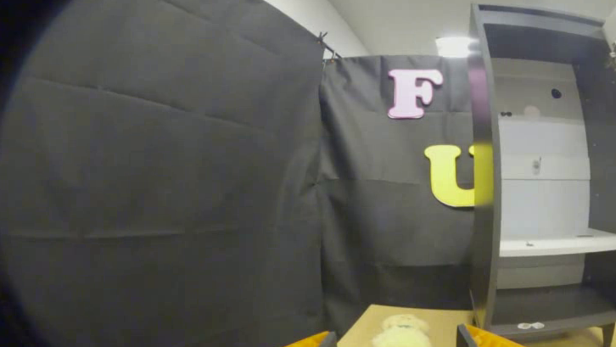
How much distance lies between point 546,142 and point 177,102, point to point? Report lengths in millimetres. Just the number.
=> 1239
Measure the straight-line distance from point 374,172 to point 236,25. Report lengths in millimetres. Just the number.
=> 1067
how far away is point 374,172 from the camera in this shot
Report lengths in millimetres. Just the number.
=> 1304
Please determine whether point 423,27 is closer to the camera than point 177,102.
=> No.
